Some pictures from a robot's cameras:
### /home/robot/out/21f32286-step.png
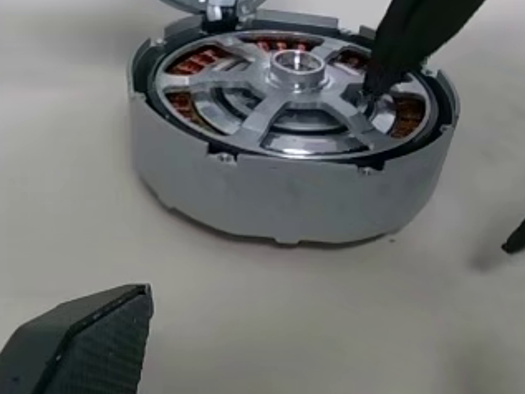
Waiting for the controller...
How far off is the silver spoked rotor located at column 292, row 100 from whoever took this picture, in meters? 0.182 m.
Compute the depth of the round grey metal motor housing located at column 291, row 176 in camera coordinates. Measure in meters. 0.157 m.
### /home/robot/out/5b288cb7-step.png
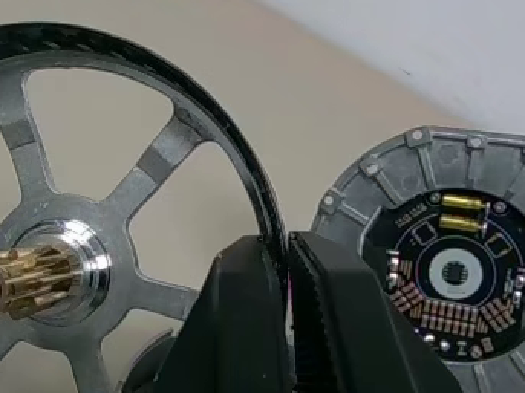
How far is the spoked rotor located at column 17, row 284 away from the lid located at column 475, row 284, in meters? 0.146 m.
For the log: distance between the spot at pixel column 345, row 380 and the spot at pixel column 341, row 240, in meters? 0.137 m.
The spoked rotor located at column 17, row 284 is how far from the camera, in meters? 0.087 m.
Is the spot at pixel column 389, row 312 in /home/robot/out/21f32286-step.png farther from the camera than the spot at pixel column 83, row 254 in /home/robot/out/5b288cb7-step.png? Yes.
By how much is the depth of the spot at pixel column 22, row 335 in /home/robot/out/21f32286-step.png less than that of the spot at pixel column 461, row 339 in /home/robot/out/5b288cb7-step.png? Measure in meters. 0.115 m.
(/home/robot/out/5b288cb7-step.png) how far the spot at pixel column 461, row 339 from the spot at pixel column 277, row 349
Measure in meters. 0.140 m.
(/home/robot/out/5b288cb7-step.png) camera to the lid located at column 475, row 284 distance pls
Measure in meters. 0.191 m.
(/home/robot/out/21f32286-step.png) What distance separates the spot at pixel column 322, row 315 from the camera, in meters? 0.155 m.
